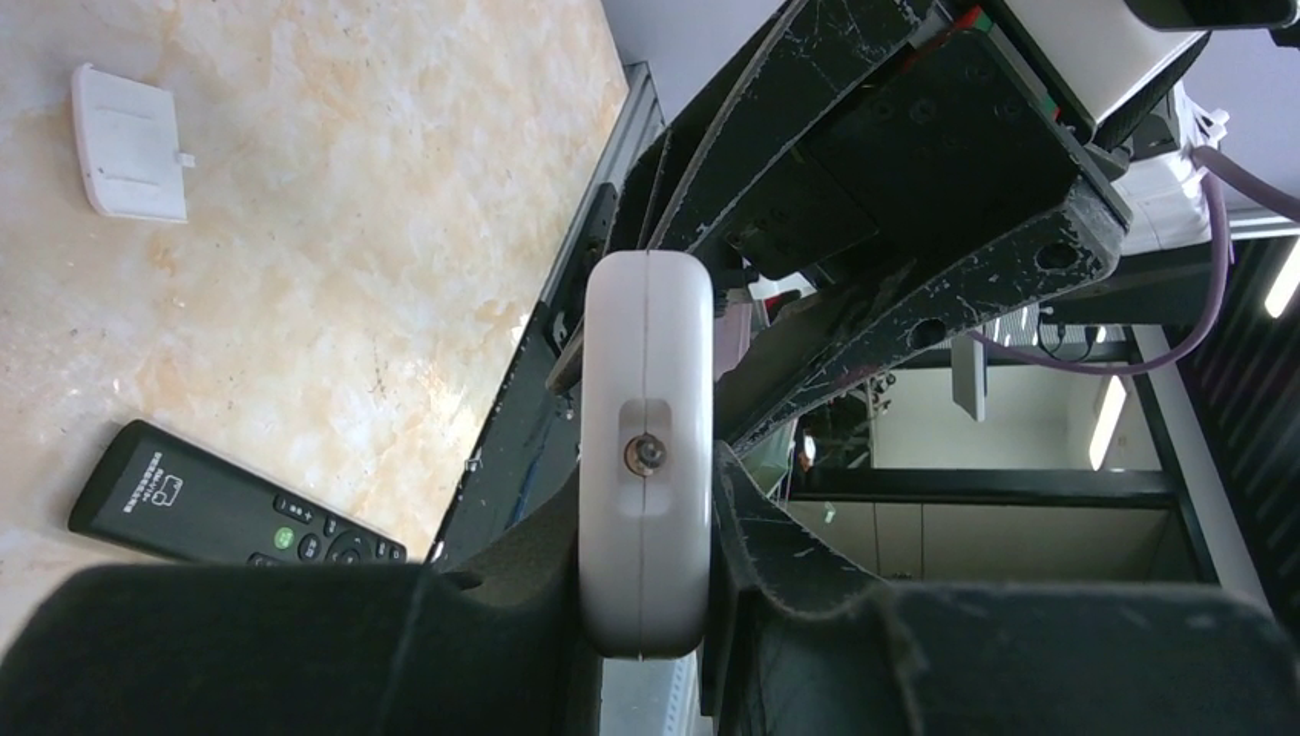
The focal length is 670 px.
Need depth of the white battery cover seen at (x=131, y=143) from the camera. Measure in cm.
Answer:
23.4 centimeters
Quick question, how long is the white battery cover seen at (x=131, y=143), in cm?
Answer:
4.9 centimeters
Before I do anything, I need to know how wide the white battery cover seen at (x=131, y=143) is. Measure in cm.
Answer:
3.5 centimeters
